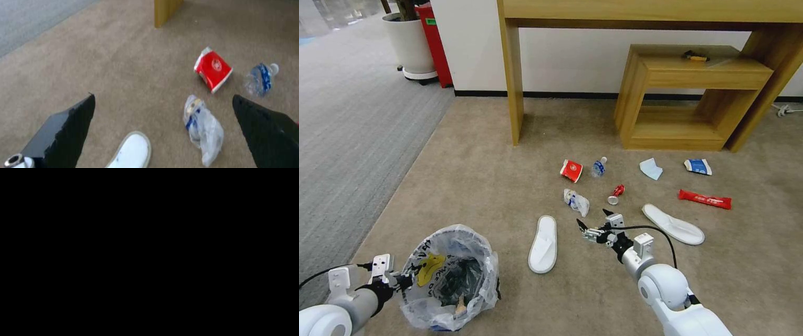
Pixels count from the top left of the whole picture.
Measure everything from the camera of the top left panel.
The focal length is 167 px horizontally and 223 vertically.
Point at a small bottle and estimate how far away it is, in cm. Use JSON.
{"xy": [260, 78], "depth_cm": 50.9}
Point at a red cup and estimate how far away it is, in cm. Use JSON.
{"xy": [213, 68], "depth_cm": 55.3}
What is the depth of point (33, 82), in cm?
64.1
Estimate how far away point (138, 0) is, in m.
1.147
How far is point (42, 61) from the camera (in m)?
0.735
